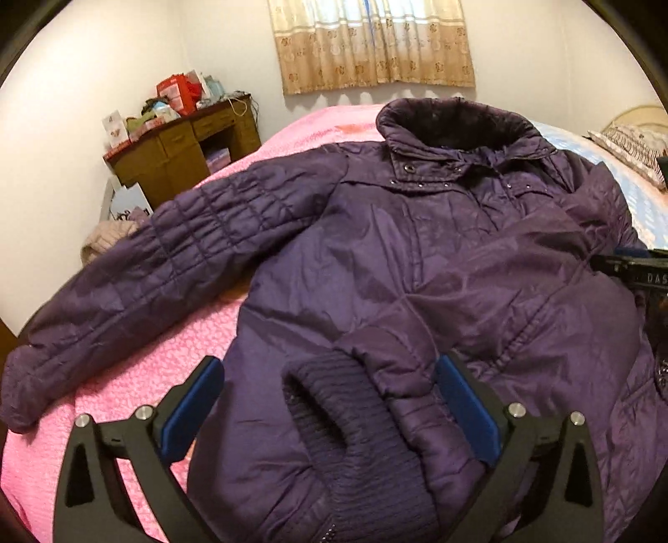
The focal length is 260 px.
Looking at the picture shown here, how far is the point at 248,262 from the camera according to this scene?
15.9cm

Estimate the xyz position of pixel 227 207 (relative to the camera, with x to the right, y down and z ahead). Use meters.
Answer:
(-0.070, -0.055, 0.165)

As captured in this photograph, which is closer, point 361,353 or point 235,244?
point 361,353

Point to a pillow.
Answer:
(634, 146)

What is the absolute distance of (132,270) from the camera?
135 mm

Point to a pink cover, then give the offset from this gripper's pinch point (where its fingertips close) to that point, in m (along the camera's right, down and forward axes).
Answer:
(125, 401), offset (-0.130, 0.040, -0.017)

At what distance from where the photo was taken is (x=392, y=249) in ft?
0.45

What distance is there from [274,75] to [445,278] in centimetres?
209.1

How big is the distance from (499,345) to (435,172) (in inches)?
7.28

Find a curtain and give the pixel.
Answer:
[371, 46]

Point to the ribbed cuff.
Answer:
(334,418)

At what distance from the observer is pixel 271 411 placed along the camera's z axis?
0.09 meters

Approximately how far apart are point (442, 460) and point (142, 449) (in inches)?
3.54

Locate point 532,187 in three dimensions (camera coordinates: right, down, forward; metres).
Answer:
(0.217, -0.104, 0.189)

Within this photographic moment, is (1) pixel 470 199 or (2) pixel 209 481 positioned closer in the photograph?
(2) pixel 209 481

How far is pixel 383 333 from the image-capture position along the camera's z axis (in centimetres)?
9.9

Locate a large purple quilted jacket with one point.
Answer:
(417,259)

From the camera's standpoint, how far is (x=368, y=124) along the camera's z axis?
49.2cm

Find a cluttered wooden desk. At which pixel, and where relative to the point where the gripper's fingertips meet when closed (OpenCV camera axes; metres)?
(183, 142), offset (-0.782, -0.816, 0.940)

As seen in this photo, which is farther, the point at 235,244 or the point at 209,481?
the point at 235,244

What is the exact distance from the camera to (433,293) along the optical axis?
112 mm

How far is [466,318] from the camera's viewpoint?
0.10m

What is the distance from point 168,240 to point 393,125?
24.7 cm
